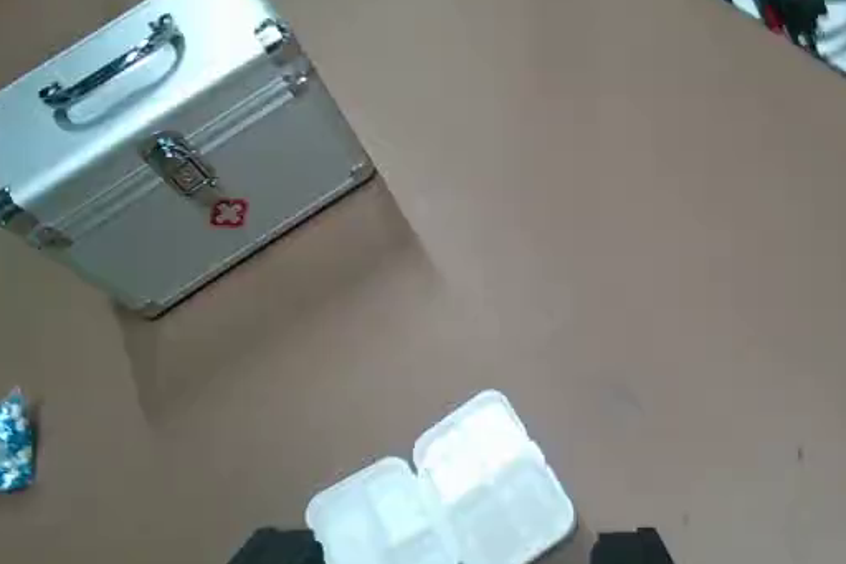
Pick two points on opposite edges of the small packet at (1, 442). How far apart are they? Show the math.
True size: about 7.4 cm
Opposite edges: (1, 401), (1, 492)
Size in pixels = 492 - 401 = 91 px
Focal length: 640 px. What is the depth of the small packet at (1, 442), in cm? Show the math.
Depth = focal length * true size / size in pixels = 640 * 7.4 / 91 = 52.0 cm
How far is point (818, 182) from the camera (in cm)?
45.9
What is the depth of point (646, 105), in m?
0.537
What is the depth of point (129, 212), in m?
0.482
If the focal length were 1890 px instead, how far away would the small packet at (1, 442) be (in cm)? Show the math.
Depth = focal length * true size / size in pixels = 1890 * 7.4 / 91 = 153.7 cm
